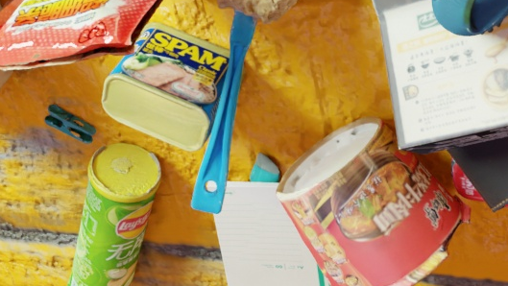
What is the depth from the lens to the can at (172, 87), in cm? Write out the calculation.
Edge pixels: (110, 72), (216, 117)
True span parallel to the image plane ~ 10.0 cm
Span in pixels = sqrt((216 - 110)**2 + (117 - 72)**2) = 115 px
Focal length ~ 880 px
Distance = focal length * true span / span in pixels = 880 * 10.0 / 115 = 76.5 cm
